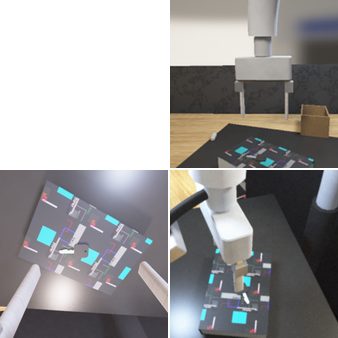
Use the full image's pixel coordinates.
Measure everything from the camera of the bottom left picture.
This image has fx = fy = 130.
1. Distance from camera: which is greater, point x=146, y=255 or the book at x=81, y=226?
Point x=146, y=255.
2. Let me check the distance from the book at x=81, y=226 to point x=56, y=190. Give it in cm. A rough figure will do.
7 cm.
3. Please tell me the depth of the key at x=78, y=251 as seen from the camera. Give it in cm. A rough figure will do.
24 cm.
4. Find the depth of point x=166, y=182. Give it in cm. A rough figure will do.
24 cm.
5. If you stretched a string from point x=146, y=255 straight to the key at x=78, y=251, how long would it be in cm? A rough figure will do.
16 cm.
